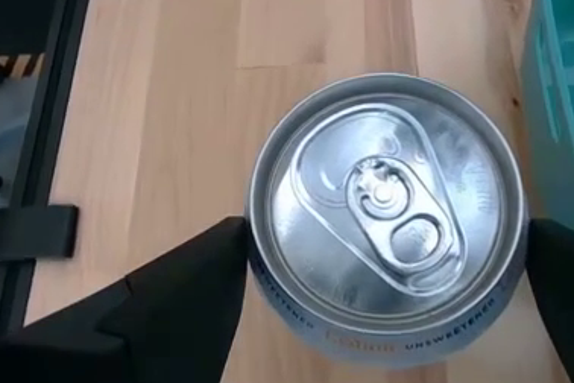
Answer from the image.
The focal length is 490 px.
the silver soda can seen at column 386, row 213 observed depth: 10 cm.
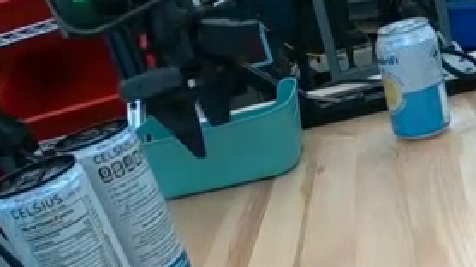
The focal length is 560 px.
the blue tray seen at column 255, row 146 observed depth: 63 cm.
